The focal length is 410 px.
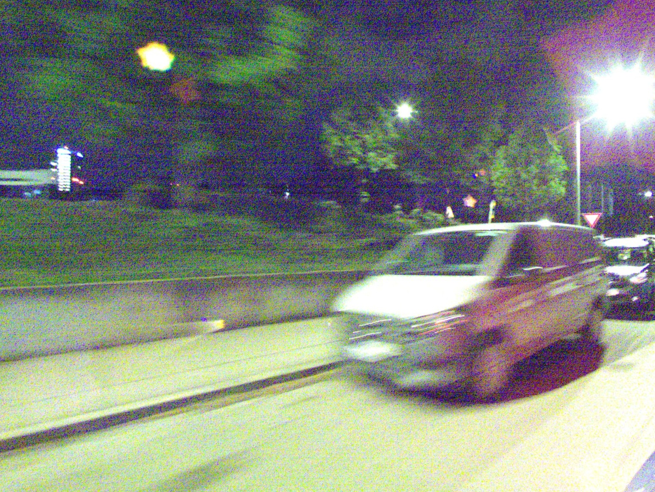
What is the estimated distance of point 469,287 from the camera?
13.7ft

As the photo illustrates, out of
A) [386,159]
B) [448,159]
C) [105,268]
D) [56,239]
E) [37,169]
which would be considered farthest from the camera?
[386,159]

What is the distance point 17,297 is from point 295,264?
4586mm

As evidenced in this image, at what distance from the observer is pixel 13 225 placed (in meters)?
7.40

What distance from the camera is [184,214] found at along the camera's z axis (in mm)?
8535

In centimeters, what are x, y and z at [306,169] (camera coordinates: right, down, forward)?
(-291, -1031, 5774)

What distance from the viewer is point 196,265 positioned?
7421 mm

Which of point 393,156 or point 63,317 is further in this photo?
point 393,156

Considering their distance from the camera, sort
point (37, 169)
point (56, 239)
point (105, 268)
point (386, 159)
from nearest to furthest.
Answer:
point (105, 268) < point (56, 239) < point (37, 169) < point (386, 159)

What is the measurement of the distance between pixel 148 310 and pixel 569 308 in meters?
6.14

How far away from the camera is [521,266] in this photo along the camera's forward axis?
4.68m

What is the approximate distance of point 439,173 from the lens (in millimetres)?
15792

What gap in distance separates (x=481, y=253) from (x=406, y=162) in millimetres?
11739

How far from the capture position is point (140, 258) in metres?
7.20

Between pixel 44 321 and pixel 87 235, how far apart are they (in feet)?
7.41

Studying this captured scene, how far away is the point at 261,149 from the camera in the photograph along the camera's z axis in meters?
10.2

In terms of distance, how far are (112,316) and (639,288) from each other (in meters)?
11.0

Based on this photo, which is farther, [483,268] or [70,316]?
[70,316]

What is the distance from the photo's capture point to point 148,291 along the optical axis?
21.2ft

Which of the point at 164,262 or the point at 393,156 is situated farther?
the point at 393,156

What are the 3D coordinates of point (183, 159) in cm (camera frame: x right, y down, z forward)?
(-275, -160, 798)

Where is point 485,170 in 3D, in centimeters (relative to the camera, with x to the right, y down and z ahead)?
(610, -278, 1558)

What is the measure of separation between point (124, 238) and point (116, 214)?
54.7 inches
